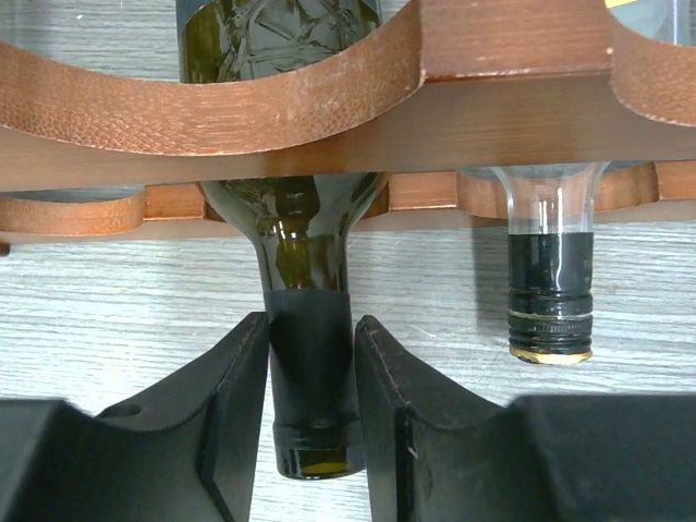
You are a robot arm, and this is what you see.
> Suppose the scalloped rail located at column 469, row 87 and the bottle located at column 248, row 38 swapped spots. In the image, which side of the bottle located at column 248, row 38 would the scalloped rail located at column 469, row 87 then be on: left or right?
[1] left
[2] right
1
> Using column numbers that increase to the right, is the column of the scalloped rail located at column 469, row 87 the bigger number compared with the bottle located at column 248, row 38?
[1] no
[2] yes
2
